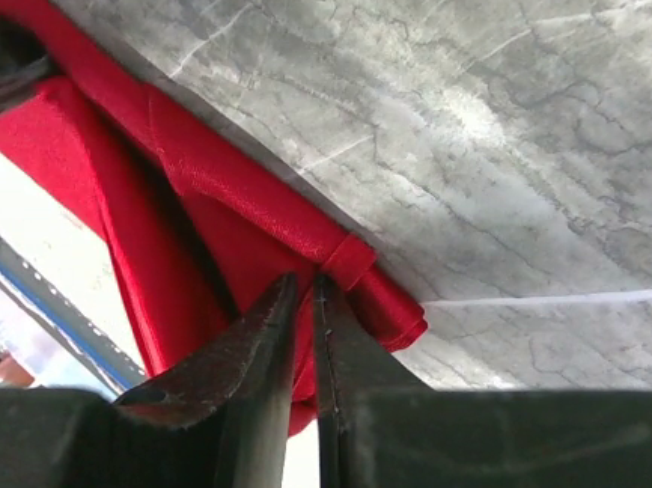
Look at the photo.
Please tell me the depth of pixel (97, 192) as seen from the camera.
That's 6.0 inches.

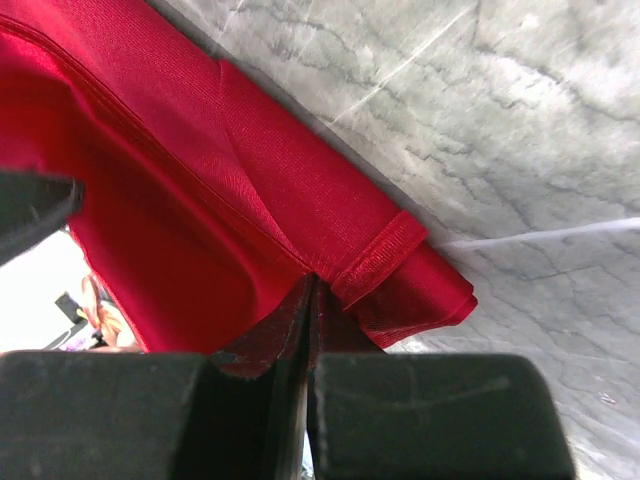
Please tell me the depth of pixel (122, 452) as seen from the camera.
That's 1.1 inches.

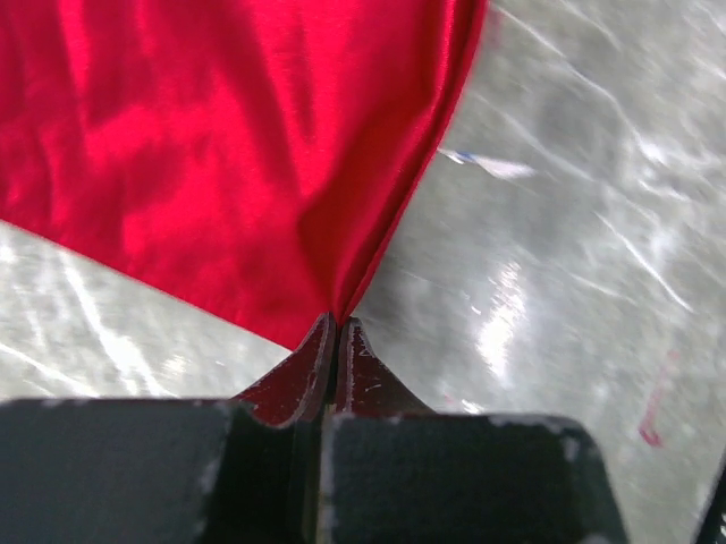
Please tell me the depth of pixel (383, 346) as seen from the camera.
That's 7.4 inches.

